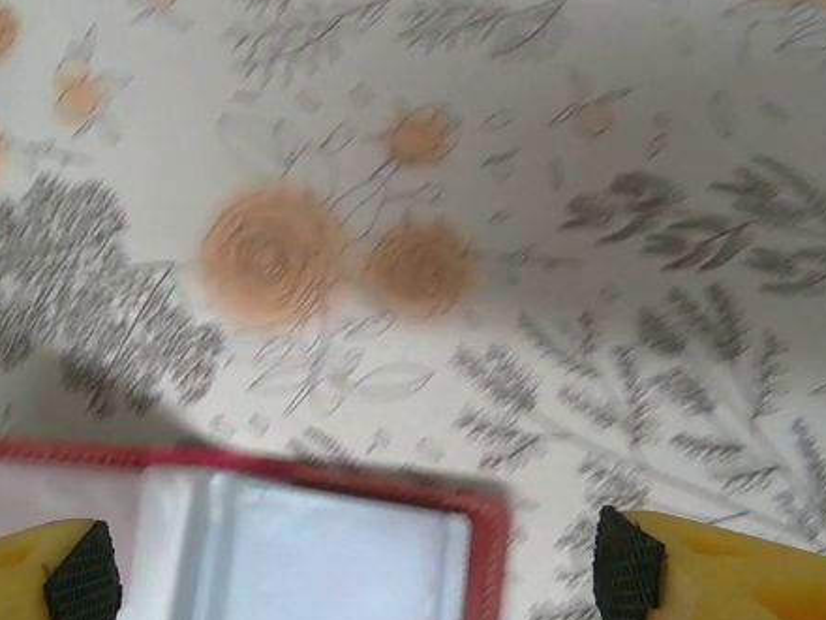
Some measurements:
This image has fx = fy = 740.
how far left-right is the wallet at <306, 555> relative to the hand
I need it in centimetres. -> 1.1 cm to the left to line up with the wallet at <306, 555>.
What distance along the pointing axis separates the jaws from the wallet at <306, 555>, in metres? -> 0.072 m in the pointing direction.
